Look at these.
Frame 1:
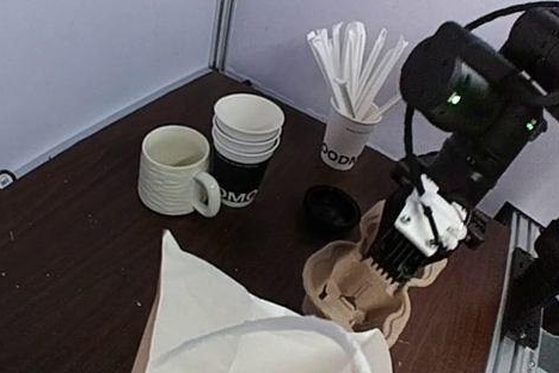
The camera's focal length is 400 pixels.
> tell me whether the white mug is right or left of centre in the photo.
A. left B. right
A. left
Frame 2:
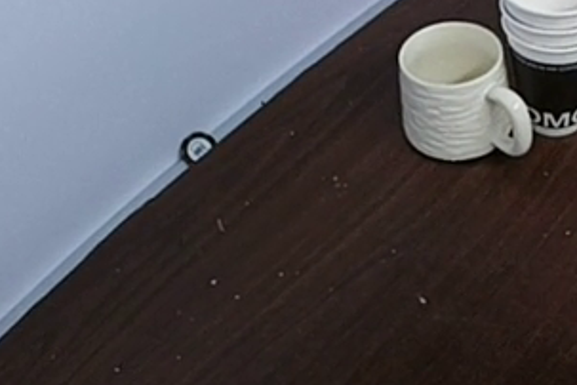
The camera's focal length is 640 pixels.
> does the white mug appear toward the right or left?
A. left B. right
B. right
